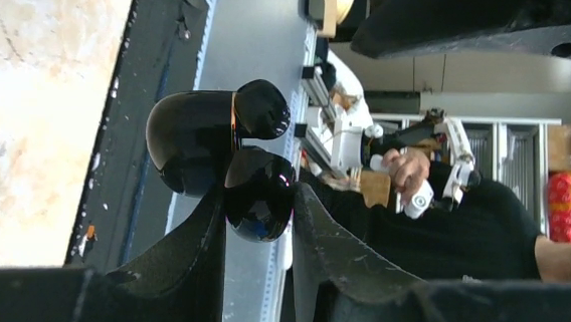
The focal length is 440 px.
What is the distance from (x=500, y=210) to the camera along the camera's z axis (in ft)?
3.592

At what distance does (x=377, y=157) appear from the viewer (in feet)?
3.458

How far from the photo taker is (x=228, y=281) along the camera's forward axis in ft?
1.974

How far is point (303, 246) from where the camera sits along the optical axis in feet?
0.367

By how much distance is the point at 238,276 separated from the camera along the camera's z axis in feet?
2.075

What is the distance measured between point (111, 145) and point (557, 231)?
362.1 centimetres

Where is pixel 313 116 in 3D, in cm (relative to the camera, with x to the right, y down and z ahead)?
(5.7, -9.4, 92.2)

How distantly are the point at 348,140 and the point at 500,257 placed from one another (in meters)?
0.433

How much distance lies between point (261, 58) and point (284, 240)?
1.062 feet

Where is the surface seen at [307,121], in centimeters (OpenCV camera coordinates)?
(4.4, -8.3, 91.4)

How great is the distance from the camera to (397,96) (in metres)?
4.292

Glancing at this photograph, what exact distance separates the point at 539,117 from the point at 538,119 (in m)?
0.337

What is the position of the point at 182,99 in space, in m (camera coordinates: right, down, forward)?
(-0.032, -0.019, 0.130)

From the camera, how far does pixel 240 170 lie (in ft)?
0.404

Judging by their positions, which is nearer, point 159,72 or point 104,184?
point 104,184

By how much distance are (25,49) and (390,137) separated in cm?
94.2

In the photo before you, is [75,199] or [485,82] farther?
[485,82]

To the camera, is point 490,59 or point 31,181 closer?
point 31,181

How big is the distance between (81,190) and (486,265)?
3.103 ft

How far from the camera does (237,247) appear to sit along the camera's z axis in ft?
2.029

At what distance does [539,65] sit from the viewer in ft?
12.959

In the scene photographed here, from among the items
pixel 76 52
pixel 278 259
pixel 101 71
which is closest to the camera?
pixel 76 52

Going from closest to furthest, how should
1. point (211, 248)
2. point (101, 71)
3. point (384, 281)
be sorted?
point (384, 281) < point (211, 248) < point (101, 71)
